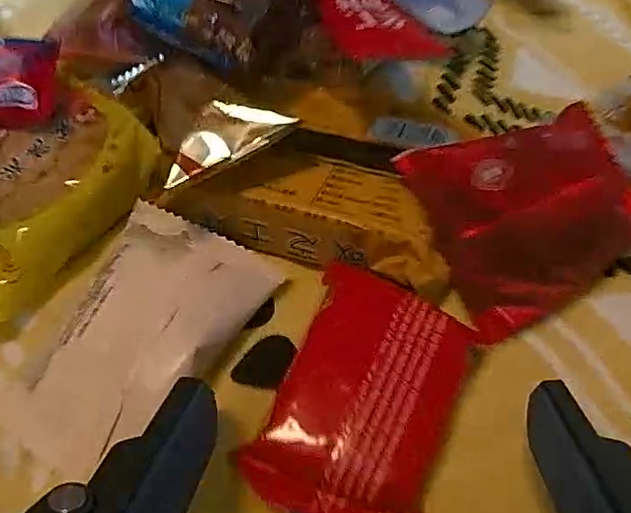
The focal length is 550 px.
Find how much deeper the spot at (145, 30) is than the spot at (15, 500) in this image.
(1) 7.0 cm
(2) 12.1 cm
1
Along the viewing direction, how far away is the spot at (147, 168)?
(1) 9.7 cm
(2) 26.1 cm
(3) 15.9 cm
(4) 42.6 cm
3
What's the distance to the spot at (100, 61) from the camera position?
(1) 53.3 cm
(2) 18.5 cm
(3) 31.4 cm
2
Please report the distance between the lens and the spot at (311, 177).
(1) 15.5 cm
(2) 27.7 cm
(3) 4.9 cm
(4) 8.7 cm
1
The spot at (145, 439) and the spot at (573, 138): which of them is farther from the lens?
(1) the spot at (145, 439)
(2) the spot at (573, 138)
2
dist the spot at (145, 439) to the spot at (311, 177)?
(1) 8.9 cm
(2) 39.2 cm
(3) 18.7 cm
1
